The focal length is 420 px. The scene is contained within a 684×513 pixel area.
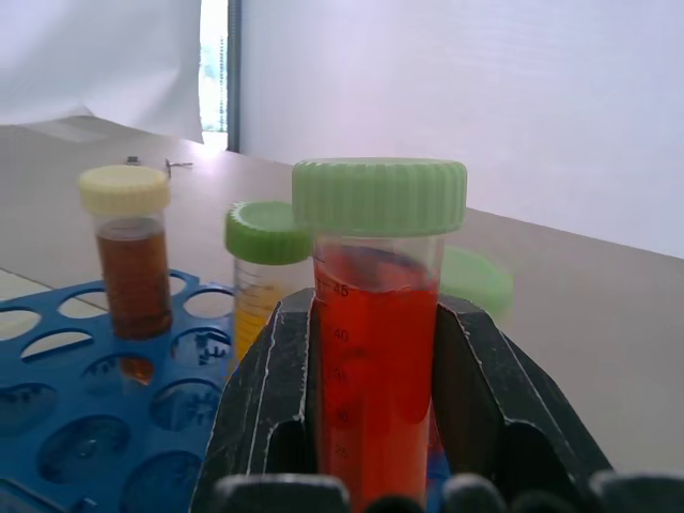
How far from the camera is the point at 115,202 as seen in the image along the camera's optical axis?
168 millimetres

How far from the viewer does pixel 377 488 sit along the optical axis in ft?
0.291

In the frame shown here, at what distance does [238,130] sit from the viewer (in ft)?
3.174

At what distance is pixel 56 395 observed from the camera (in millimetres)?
152

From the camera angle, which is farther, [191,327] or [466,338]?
[191,327]

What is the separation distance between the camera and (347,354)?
0.263ft

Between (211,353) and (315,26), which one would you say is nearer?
(211,353)

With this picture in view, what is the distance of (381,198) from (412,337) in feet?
0.090

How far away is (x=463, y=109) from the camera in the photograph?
0.774 meters

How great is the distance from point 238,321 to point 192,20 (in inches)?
36.38

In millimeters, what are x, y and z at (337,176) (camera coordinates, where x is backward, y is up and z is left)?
(-71, 14, 0)

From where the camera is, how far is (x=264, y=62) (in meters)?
0.896

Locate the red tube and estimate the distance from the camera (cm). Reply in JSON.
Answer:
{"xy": [376, 364], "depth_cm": 8.0}

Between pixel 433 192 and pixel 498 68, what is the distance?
0.784m

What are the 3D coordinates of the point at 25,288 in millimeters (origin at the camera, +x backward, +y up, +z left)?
(-294, -22, 221)

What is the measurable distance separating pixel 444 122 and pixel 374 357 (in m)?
0.790

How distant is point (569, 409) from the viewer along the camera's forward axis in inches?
2.40

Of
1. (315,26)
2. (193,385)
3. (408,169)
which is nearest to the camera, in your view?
(408,169)
